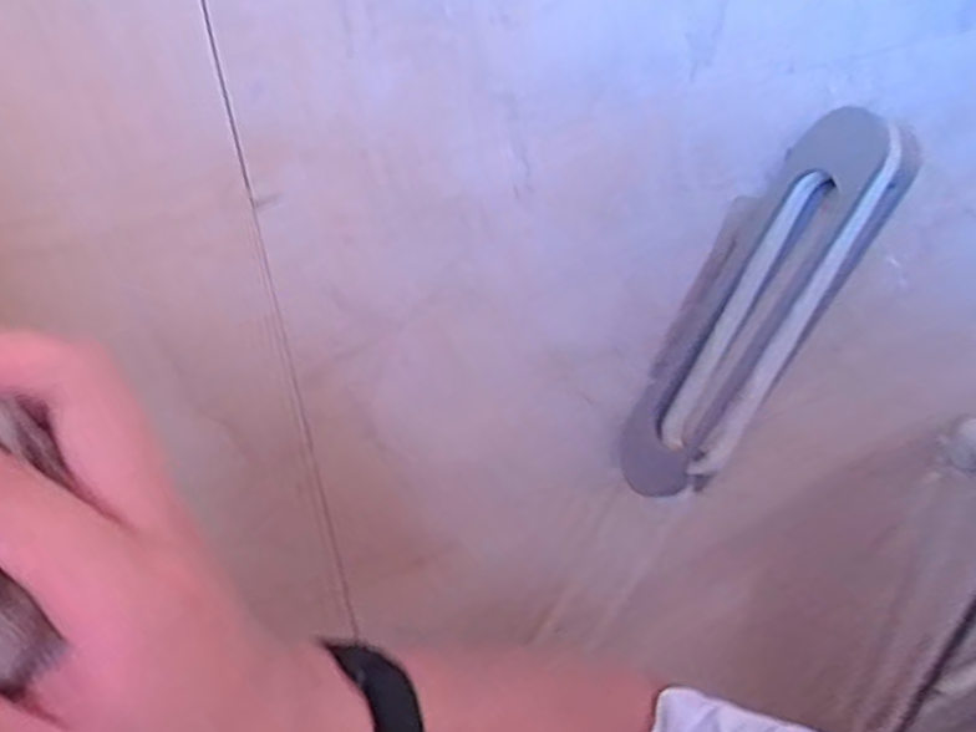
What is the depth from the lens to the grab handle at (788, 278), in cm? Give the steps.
Edges: (877, 114), (631, 488)
Physical span parallel to the image plane ≈ 30.3 cm
Apparent span = √((877 - 631)² + (488 - 114)²) = 448 px
Focal length ≈ 820 px
Depth = focal length · physical span / apparent span = 820 · 30.3 / 448 = 55.5 cm
